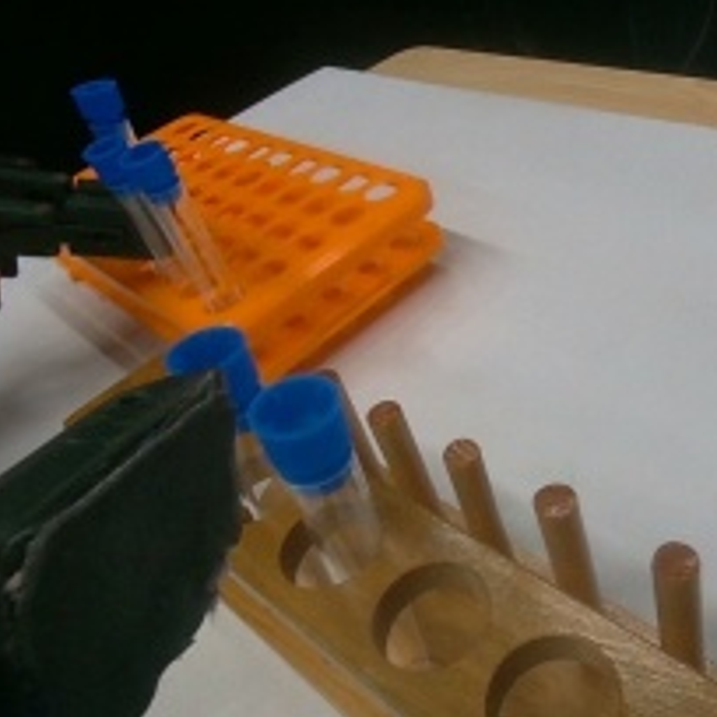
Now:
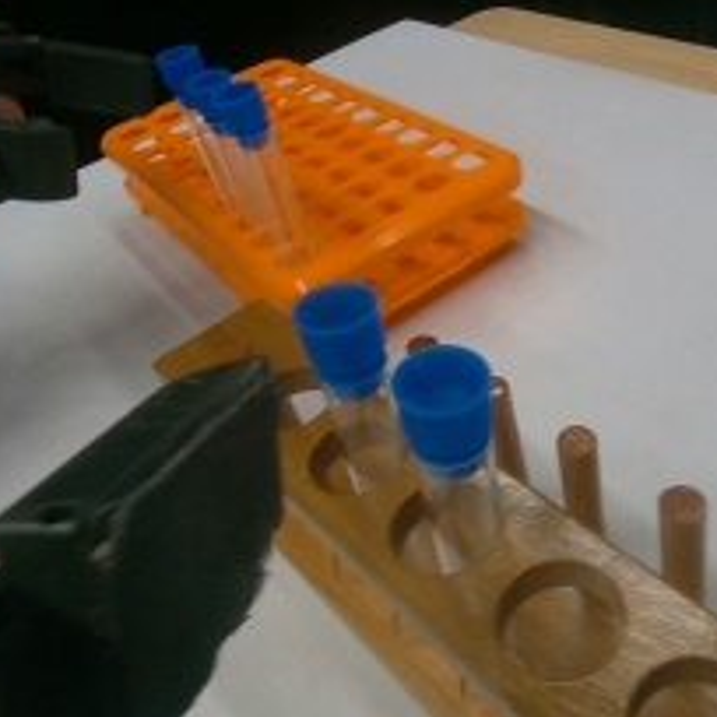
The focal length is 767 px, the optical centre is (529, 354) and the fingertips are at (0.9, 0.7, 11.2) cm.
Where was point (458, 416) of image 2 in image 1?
[311, 437]
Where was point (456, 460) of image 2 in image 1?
[317, 478]
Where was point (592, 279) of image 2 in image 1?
[507, 297]
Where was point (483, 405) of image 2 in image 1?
[336, 425]
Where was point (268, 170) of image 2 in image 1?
[184, 223]
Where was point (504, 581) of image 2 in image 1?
[383, 587]
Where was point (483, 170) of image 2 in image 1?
[395, 198]
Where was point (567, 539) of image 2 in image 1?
[439, 543]
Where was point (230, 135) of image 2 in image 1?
[140, 194]
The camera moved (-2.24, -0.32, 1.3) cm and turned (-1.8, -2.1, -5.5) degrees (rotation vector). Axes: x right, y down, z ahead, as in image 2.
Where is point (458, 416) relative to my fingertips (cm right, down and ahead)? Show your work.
In image 1: (311, 437)
Lens distortion: small
Corrected for the turn = (311, 437) rotated by (1.8, 2.1, 5.5) degrees = (336, 392)
Shift in x = 336 − 458 = -122 px
Pixels from centre = 336 − 529 = -193 px
Depth = (focal length × move right − pixels from centre × move ahead) ÷ shift = (767 × (-2.24) − (-193) × 1.3) ÷ (-122) = (-1718.08 − (-250.9)) ÷ (-122) = -1467.18 ÷ (-122) = 12.0 cm
Right of the camera = (x − centre x) × depth ÷ focal length = (458 − 529) × 12.0 ÷ 767 = -1.1 cm
Down from the camera = (y − centre y) × depth ÷ focal length = (416 − 354) × 12.0 ÷ 767 = 1.0 cm
Offset = (right, down, depth) − fingertips = (-1.1, 1.0, 12.0) − (0.9, 0.7, 11.2) = (-2.0, 0.3, 0.8) cm
Between the fingers? maybe
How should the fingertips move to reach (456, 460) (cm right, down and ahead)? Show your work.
In image 1: (317, 478)
Lens distortion: small
Corrected for the turn = (317, 478) rotated by (1.8, 2.1, 5.5) degrees = (338, 433)
Shift in x = 338 − 456 = -118 px
Pixels from centre = 338 − 529 = -191 px
Depth = (focal length × move right − pixels from centre × move ahead) ÷ shift = (767 × (-2.24) − (-191) × 1.3) ÷ (-118) = (-1718.08 − (-248.3)) ÷ (-118) = -1469.78 ÷ (-118) = 12.5 cm
Right of the camera = (x − centre x) × depth ÷ focal length = (456 − 529) × 12.5 ÷ 767 = -1.2 cm
Down from the camera = (y − centre y) × depth ÷ focal length = (460 − 354) × 12.5 ÷ 767 = 1.7 cm
Offset = (right, down, depth) − fingertips = (-1.2, 1.7, 12.5) − (0.9, 0.7, 11.2) = (-2.1, 1.0, 1.3) cm
Between the fingers? maybe
